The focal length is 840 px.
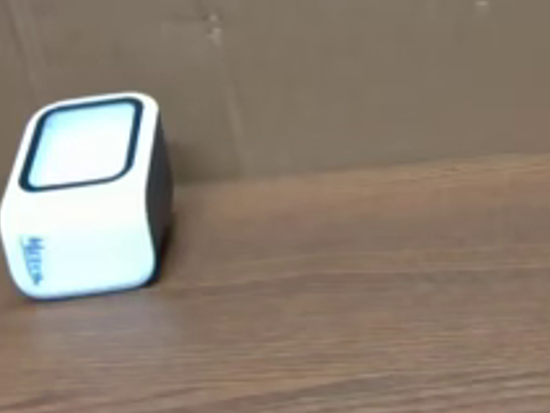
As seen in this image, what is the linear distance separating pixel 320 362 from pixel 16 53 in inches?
14.54

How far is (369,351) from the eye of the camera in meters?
0.426

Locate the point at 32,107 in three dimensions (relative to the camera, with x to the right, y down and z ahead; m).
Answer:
(-0.183, -0.076, 0.674)

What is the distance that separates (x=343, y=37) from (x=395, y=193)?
118mm

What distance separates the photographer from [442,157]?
0.625 meters

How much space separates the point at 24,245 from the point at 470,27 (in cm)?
32.6

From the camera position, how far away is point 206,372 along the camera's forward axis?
439mm

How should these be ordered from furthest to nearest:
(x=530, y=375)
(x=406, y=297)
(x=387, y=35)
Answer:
(x=387, y=35) → (x=406, y=297) → (x=530, y=375)

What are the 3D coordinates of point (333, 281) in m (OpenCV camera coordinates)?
(0.036, 0.044, 0.494)

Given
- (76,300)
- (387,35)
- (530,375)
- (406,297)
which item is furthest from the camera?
(387,35)

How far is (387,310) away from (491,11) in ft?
0.784

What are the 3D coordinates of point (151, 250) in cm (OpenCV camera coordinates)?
(-7.2, 2.7, 52.2)

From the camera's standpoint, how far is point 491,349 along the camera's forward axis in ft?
1.338

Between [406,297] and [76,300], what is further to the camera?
[76,300]

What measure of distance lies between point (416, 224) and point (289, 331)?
12.9cm

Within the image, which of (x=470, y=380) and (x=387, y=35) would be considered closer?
(x=470, y=380)

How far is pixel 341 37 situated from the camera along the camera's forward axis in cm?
60.0

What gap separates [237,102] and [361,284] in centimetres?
21.1

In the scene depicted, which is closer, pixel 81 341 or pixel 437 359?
pixel 437 359

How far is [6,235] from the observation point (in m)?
0.527

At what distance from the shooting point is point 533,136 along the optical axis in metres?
0.603

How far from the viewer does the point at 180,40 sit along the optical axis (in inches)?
24.65

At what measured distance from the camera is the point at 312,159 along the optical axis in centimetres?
64.6
